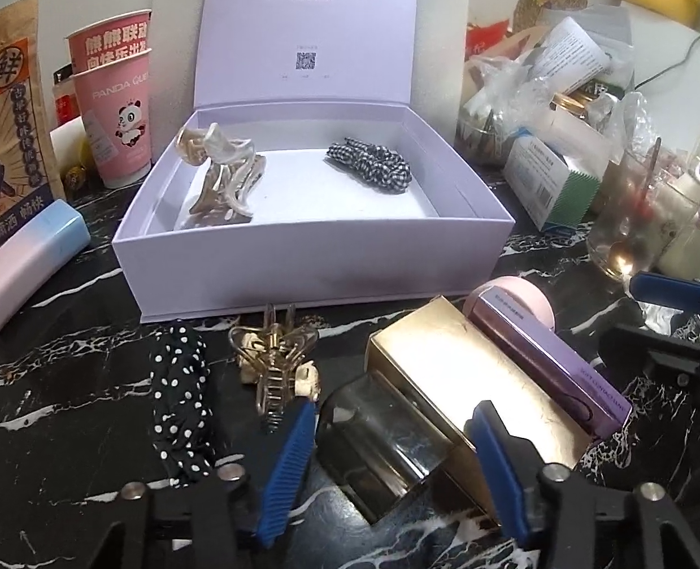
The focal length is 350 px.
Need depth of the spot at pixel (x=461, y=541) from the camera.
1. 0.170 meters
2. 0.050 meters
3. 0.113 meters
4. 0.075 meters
3

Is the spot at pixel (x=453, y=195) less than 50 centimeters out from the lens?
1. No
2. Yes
2

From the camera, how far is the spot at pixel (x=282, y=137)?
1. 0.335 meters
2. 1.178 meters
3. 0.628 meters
1

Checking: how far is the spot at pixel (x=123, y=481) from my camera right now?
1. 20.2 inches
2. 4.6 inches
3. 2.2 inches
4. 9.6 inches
2

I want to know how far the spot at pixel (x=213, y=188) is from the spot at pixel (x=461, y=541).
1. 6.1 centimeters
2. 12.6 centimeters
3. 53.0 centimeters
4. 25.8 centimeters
4

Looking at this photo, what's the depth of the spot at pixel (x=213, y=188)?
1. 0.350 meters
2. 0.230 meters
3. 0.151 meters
2

